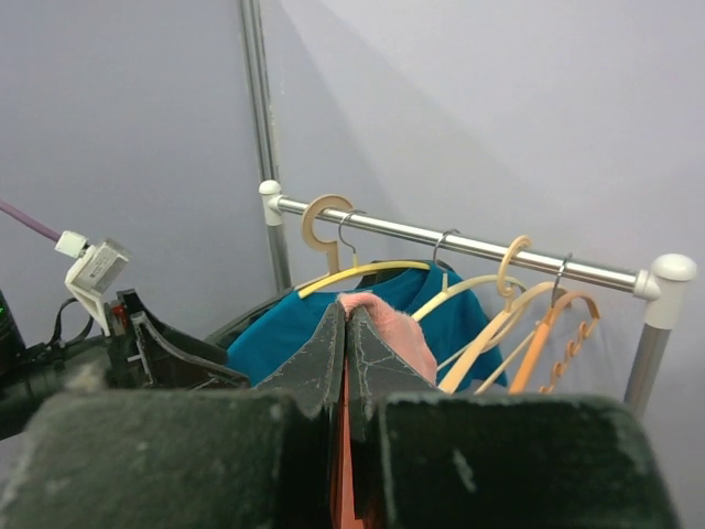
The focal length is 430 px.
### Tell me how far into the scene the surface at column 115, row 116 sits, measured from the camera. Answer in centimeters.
About 73.8 centimeters from the camera.

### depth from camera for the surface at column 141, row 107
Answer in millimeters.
766 millimeters or so.

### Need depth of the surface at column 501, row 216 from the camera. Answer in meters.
Looks like 0.667 meters.

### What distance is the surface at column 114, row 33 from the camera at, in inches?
I'd estimate 27.7 inches.

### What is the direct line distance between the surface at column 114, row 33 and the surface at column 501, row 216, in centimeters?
Estimated: 69.8 centimeters.

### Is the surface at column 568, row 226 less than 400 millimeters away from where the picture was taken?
No

